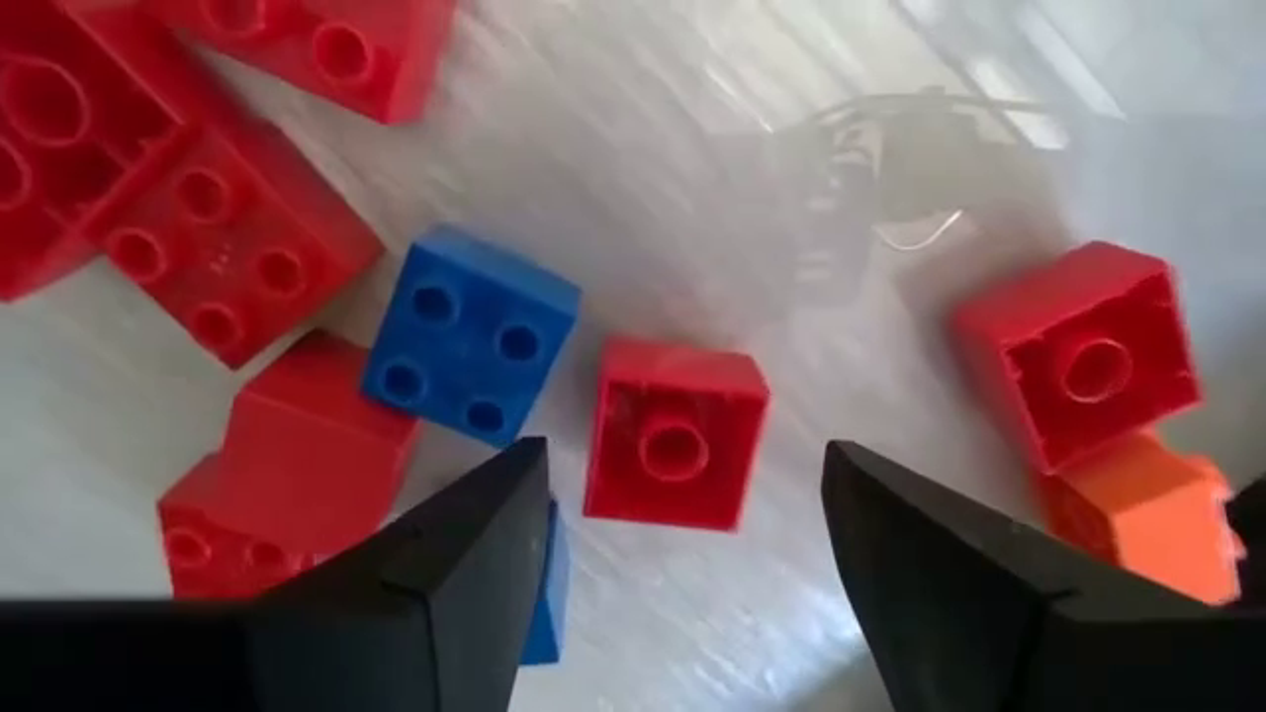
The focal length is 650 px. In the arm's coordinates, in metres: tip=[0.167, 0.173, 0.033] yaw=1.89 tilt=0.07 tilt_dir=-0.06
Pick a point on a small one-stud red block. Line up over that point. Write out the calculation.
Small one-stud red block: at (673, 436)
Going straight down, the gripper lands at: (686, 423)
Offset right in the picture ≈ -0.003 m
Offset up in the picture ≈ -0.004 m
Picture right, in the arm's axes = (cos(yaw), sin(yaw)) = (cos(1.89), sin(1.89)) = (-0.314, 0.949)
Picture up, in the arm's axes = (-sin(yaw), cos(yaw)) = (-0.949, -0.314)
Move = offset right * picture right + offset up * picture up = -0.003 * (-0.314, 0.949) + (-0.004) * (-0.949, -0.314) = (0.005, -0.002) m
New position = tip + move = (0.167, 0.173) + (0.005, -0.002) = (0.172, 0.171) m
Distance to move = sqrt(0.005^2 + (-0.002)^2) = 0.005 m
Lined up to begin with (within 0.02 m)? 0.005 < 0.02, so yes
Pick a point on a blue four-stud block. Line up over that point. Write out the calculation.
Blue four-stud block: at (471, 339)
Going straight down, the gripper lands at: (686, 423)
Offset right in the picture ≈ -0.040 m
Offset up in the picture ≈ 0.016 m
Picture right, in the arm's axes = (cos(yaw), sin(yaw)) = (cos(1.89), sin(1.89)) = (-0.314, 0.949)
Picture up, in the arm's axes = (-sin(yaw), cos(yaw)) = (-0.949, -0.314)
Move = offset right * picture right + offset up * picture up = -0.040 * (-0.314, 0.949) + 0.016 * (-0.949, -0.314) = (-0.003, -0.043) m
New position = tip + move = (0.167, 0.173) + (-0.003, -0.043) = (0.164, 0.130) m
Distance to move = sqrt((-0.003)^2 + (-0.043)^2) = 0.043 m
Lined up to begin with (within 0.02 m)? 0.043 >= 0.02, so no
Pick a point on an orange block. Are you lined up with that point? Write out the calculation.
Orange block: at (1160, 519)
Going straight down, the gripper lands at: (686, 423)
Offset right in the picture ≈ 0.094 m
Offset up in the picture ≈ -0.021 m
Picture right, in the arm's axes = (cos(yaw), sin(yaw)) = (cos(1.89), sin(1.89)) = (-0.314, 0.949)
Picture up, in the arm's axes = (-sin(yaw), cos(yaw)) = (-0.949, -0.314)
Move = offset right * picture right + offset up * picture up = 0.094 * (-0.314, 0.949) + (-0.021) * (-0.949, -0.314) = (-0.010, 0.096) m
New position = tip + move = (0.167, 0.173) + (-0.010, 0.096) = (0.157, 0.269) m
Distance to move = sqrt((-0.010)^2 + 0.096^2) = 0.097 m
Lined up (within 0.02 m)? 0.097 >= 0.02, so no
